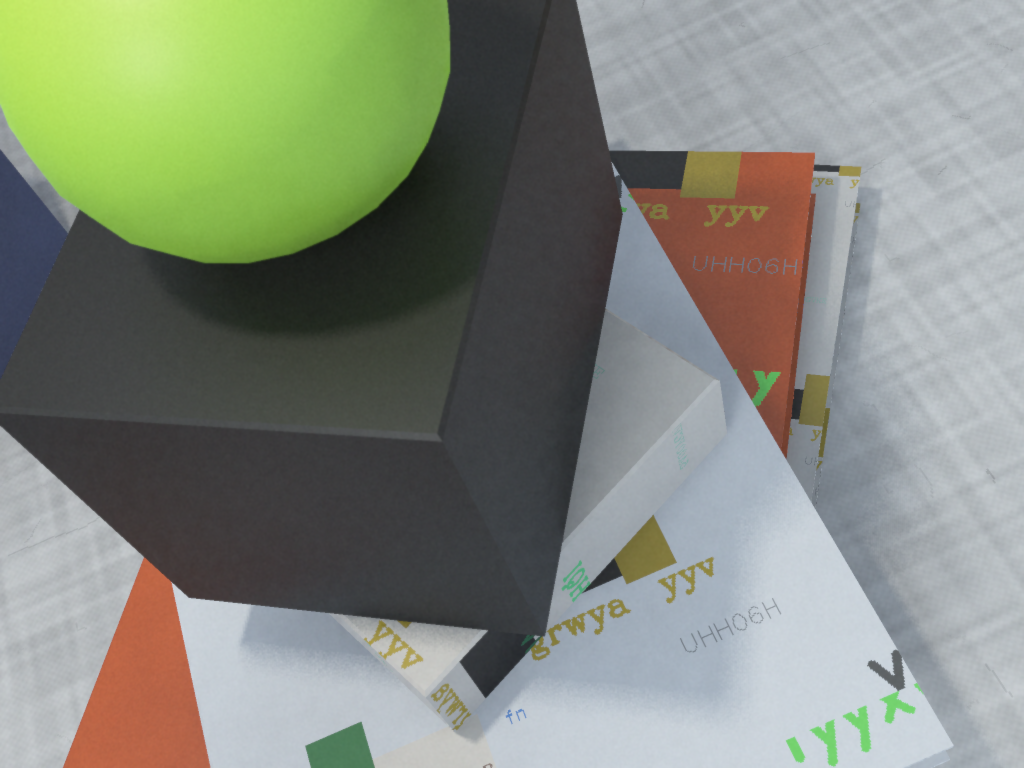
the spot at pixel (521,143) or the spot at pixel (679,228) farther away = the spot at pixel (679,228)
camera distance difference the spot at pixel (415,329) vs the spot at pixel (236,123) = 3 centimeters
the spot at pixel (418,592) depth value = 24 centimeters
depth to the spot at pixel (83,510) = 37 centimeters
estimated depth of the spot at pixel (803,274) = 34 centimeters
